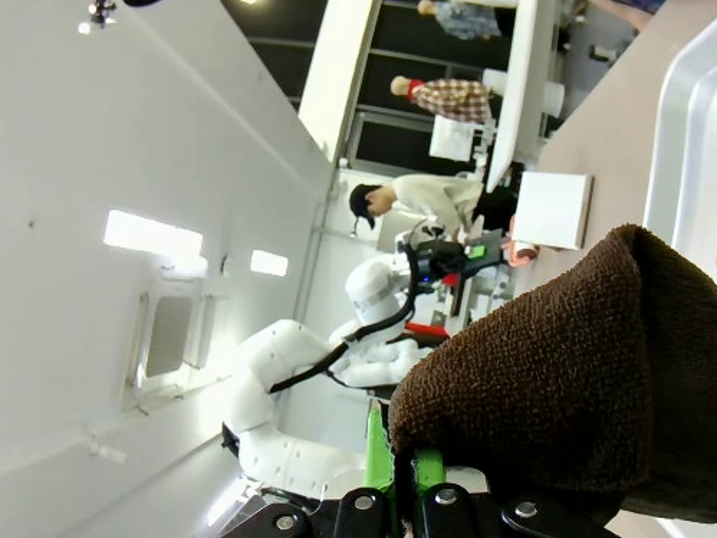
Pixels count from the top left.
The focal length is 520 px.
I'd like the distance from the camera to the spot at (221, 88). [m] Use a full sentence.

The camera is separated from the spot at (221, 88) by 3.20 m.

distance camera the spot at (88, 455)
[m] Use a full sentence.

The photo places the spot at (88, 455) at a depth of 2.40 m.

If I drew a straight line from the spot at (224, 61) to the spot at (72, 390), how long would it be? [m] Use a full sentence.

Measured point to point, the spot at (224, 61) and the spot at (72, 390) are 2.18 m apart.

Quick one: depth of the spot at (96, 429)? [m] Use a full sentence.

The camera sees the spot at (96, 429) at a depth of 2.50 m.

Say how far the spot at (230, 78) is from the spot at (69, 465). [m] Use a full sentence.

The spot at (230, 78) and the spot at (69, 465) are 2.55 m apart.

